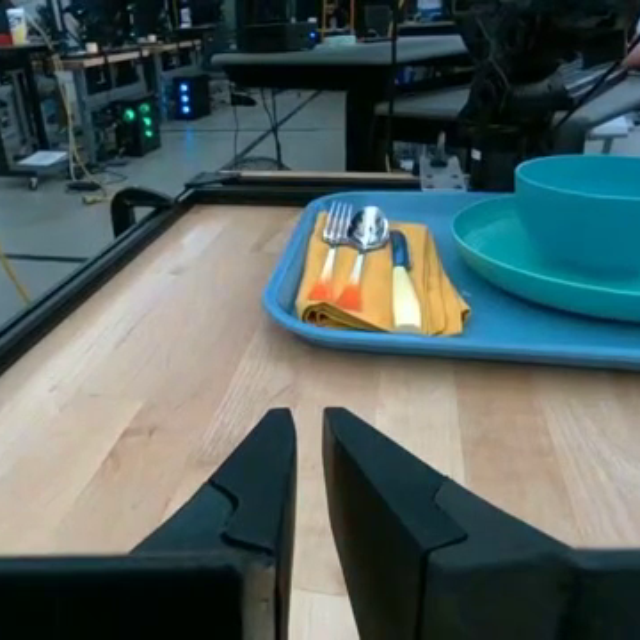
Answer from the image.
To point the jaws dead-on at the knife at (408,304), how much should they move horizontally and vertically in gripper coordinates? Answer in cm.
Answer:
10.8 centimetres right; 7.6 centimetres down
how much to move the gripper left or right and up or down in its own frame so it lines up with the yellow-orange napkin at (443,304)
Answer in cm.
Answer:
13.5 centimetres right; 7.7 centimetres down
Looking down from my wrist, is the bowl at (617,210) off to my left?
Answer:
no
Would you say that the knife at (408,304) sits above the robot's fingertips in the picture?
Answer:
yes
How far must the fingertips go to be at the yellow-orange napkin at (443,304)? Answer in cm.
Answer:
35.3 centimetres
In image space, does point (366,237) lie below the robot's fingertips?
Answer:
no
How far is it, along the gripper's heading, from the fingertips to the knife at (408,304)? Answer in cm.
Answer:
31.4 centimetres
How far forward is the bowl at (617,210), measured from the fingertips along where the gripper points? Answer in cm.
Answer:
30.7 centimetres
